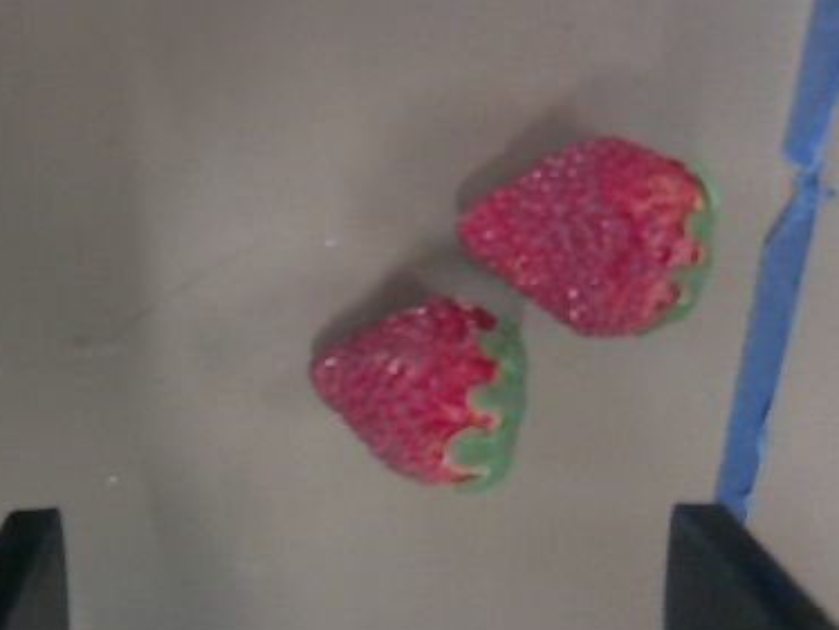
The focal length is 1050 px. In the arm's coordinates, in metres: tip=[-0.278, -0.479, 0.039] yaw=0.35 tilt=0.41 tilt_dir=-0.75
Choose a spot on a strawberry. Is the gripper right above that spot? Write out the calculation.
Strawberry: at (429, 384)
Going straight down, the gripper lands at: (328, 425)
Gap right in the image ≈ 0.014 m
Gap up in the image ≈ 0.015 m
Image right, in the arm's axes = (cos(yaw), sin(yaw)) = (cos(0.35), sin(0.35)) = (0.939, 0.343)
Image up, in the arm's axes = (-sin(yaw), cos(yaw)) = (-0.343, 0.939)
Move = gap right × image right + gap up × image up = 0.014 × (0.939, 0.343) + 0.015 × (-0.343, 0.939) = (0.008, 0.019) m
Goal = tip + move = (-0.278, -0.479) + (0.008, 0.019) = (-0.270, -0.460) m
Distance to move = √(0.008² + 0.019²) = 0.021 m
Lined up (within 0.02 m)? 0.021 ≥ 0.02, so no
